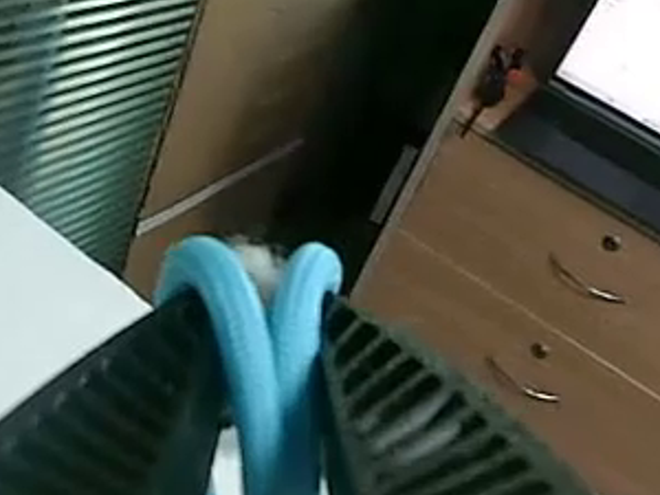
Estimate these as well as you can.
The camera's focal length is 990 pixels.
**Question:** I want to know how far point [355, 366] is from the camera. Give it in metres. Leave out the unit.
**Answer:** 0.11

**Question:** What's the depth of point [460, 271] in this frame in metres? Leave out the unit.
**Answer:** 1.35

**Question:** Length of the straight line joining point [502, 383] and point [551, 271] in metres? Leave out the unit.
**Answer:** 0.19

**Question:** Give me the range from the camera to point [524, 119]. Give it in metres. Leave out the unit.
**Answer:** 1.31

